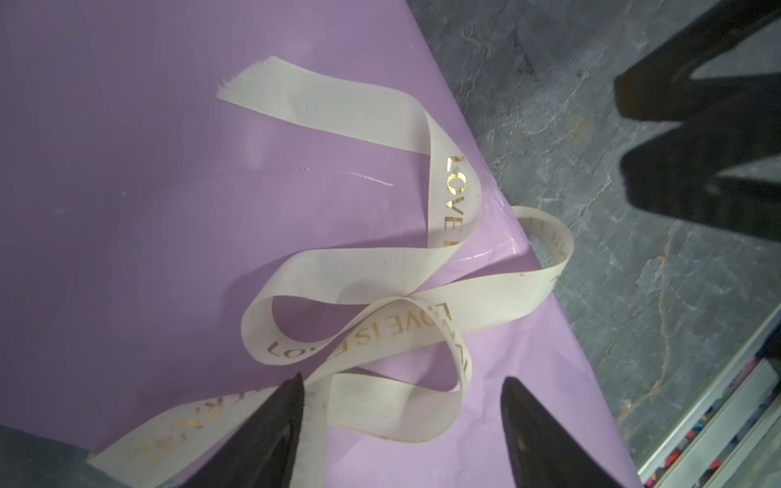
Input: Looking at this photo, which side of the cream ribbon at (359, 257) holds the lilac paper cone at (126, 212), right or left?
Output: Left.
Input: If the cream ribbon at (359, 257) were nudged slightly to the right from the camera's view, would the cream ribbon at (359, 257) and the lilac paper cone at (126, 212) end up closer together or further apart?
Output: Further apart.
